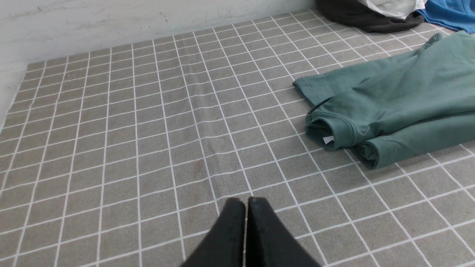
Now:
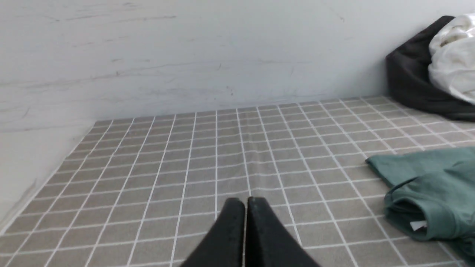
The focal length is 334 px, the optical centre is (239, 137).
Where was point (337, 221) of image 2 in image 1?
[270, 143]
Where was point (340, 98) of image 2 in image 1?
[273, 15]
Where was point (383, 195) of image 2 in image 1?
[305, 114]
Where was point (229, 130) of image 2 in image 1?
[169, 62]
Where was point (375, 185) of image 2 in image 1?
[299, 105]
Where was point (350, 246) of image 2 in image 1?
[279, 162]
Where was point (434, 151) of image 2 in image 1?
[349, 67]
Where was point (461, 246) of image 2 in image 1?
[359, 151]
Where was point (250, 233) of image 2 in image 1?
on the gripper
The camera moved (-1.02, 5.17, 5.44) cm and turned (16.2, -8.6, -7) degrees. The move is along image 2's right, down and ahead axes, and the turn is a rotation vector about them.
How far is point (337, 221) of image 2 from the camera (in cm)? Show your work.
Same point in image 1: (270, 143)
Lens distortion: small
Corrected for the turn = (270, 143) rotated by (-16.2, 8.6, 7) degrees = (318, 249)
Parallax in y = 249 − 221 = 28 px
Pixels from centre = 249 − 137 = 112 px
Depth = (focal length × move down − pixels from centre × move ahead) / parallax = (334 × 5.17 − 112 × 5.44) / 28 = (1726.78 − 609.28) / 28 = 1117.5 / 28 = 39.9 cm
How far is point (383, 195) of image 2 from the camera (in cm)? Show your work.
Same point in image 1: (305, 114)
Lens distortion: small
Corrected for the turn = (305, 114) rotated by (-16.2, 8.6, 7) degrees = (358, 223)
Parallax in y = 223 − 195 = 28 px
Pixels from centre = 223 − 137 = 86 px
Depth = (focal length × move down − pixels from centre × move ahead) / parallax = (334 × 5.17 − 86 × 5.44) / 28 = (1726.78 − 467.84) / 28 = 1258.94 / 28 = 45.0 cm
